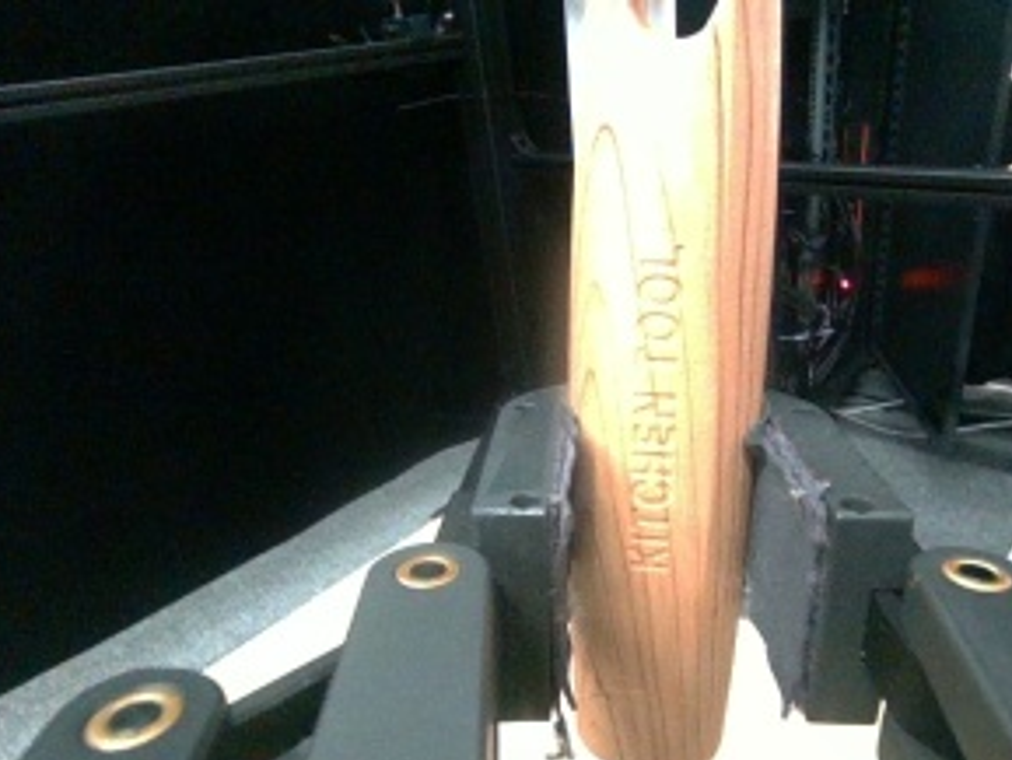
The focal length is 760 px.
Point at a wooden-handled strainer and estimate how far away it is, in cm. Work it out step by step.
Pixel: (667, 351)
Edges: (569, 388), (761, 388)
Size in pixels = 761 - 569 = 192 px
Actual size ≈ 2.5 cm
Distance from the camera = focal length × actual size / size in pixels = 760 × 2.5 / 192 = 9.9 cm
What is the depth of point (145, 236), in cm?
123.8
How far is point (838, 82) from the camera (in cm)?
172.6
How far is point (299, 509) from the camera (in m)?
1.61
